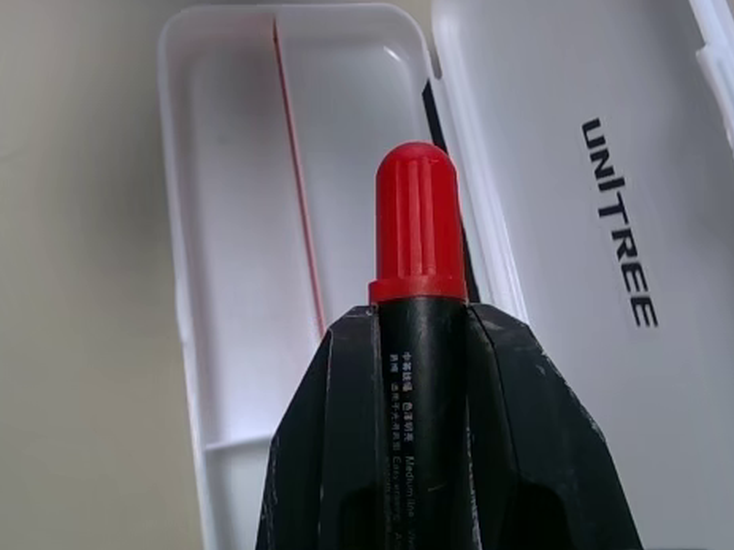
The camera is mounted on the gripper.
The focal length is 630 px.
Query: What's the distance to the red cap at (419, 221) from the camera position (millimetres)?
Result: 124 mm.
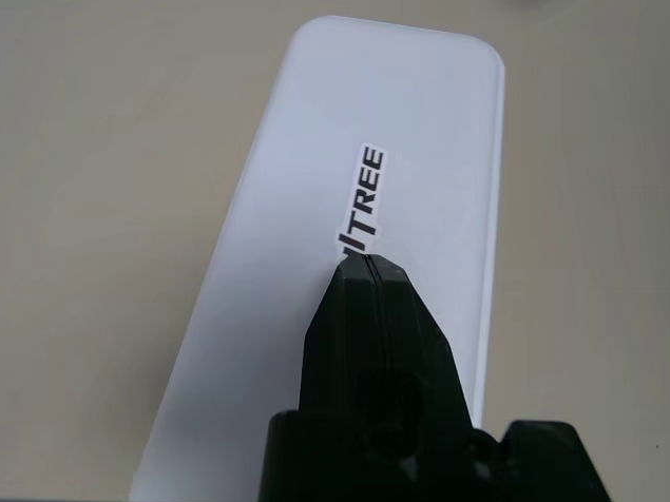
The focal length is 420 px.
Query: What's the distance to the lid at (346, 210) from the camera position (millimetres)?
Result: 135 mm.
